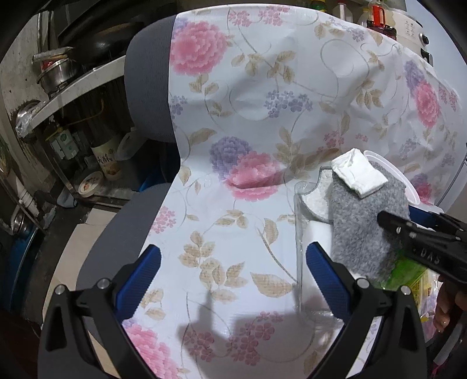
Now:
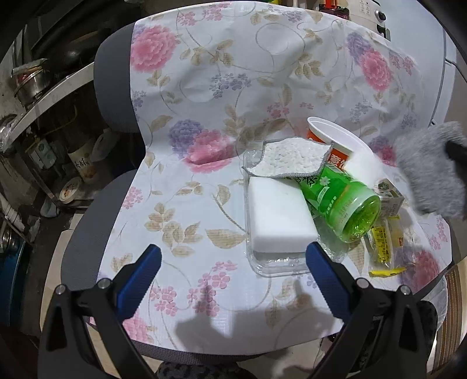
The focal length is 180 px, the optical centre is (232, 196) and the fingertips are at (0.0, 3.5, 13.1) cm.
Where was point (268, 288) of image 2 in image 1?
[311, 341]
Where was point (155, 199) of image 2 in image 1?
[190, 226]
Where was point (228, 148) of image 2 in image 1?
[276, 175]
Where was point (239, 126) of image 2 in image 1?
[292, 153]
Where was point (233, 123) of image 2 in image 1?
[287, 149]
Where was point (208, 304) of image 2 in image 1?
[249, 354]
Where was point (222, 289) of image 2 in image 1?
[265, 340]
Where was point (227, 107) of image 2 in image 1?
[282, 130]
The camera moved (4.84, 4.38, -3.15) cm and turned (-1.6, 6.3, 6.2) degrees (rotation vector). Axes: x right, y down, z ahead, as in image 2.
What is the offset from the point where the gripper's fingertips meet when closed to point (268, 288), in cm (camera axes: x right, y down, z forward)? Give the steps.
In image 1: (311, 341)
Lens distortion: too large to triangulate
Depth ≈ 18.5 cm
Right of the camera ≈ 4.1 cm
Down from the camera ≈ 10.6 cm
Offset = (right, down, depth) - fingertips = (4.1, 10.6, 18.5) - (0.0, 3.5, 13.1) = (4.1, 7.1, 5.4) cm
Between the fingers? no
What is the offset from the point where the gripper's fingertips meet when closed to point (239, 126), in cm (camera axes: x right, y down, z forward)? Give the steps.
In image 1: (292, 153)
Lens distortion: too large to triangulate
Depth ≈ 33.1 cm
Right of the camera ≈ 1.2 cm
Down from the camera ≈ -13.6 cm
Offset = (right, down, depth) - fingertips = (1.2, -13.6, 33.1) - (0.0, 3.5, 13.1) = (1.2, -17.1, 20.0) cm
Between the fingers? no
